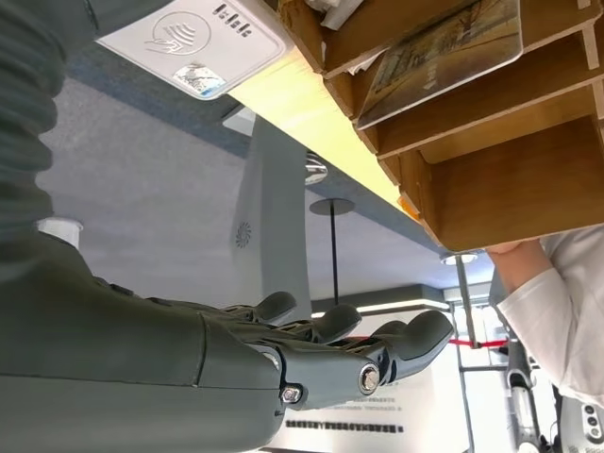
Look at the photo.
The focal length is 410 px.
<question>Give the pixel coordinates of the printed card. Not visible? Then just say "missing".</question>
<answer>(443,47)</answer>
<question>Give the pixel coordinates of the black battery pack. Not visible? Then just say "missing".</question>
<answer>missing</answer>
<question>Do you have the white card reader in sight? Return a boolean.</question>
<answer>true</answer>
